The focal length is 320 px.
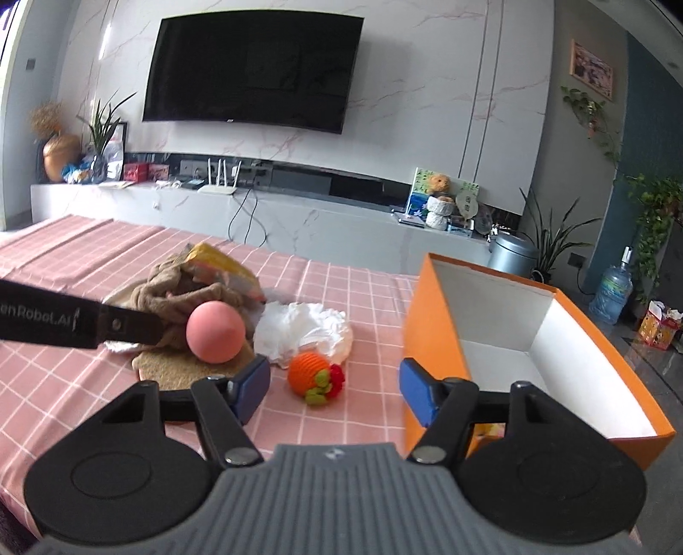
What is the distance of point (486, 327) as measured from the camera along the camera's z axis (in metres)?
0.418

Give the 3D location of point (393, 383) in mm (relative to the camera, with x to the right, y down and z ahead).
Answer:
(62, 102, 331)

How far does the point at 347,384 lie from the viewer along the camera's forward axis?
32.0 cm

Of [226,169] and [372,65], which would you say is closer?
[372,65]

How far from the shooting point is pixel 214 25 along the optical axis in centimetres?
123.7

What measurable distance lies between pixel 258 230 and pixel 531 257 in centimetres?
138.7

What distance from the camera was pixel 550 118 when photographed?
145.9 centimetres

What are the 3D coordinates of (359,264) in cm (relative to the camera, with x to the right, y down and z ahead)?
(11.9, -12.5, 165.1)

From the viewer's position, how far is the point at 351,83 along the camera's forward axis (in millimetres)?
1396

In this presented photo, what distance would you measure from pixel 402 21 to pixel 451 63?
374mm

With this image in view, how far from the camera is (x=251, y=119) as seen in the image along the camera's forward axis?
4.908ft

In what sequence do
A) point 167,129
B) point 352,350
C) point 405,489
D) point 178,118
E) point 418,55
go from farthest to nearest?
1. point 167,129
2. point 178,118
3. point 418,55
4. point 352,350
5. point 405,489

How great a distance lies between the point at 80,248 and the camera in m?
0.492

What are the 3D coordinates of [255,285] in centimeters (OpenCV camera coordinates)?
(-10.5, -0.3, 40.7)

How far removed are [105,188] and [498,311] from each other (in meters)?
2.066

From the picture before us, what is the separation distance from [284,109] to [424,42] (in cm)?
88.0

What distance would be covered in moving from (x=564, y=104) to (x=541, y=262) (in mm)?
1078

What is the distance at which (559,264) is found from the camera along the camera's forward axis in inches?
73.67

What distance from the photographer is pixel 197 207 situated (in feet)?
5.078

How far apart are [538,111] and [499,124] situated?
0.310 meters

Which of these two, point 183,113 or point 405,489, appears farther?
point 183,113

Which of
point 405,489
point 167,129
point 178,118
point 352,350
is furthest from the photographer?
point 167,129

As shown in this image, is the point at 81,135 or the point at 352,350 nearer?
the point at 352,350
